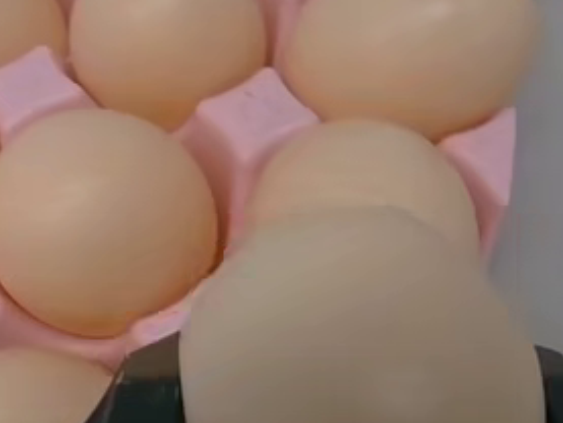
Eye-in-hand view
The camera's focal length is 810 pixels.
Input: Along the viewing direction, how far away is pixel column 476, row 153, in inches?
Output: 5.5 inches
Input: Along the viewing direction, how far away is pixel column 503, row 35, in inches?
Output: 5.8 inches
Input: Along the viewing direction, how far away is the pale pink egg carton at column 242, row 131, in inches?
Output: 5.5 inches
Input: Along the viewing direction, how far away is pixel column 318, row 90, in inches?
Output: 5.6 inches
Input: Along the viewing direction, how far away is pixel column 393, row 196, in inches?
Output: 4.7 inches
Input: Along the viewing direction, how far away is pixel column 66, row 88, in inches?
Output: 5.7 inches
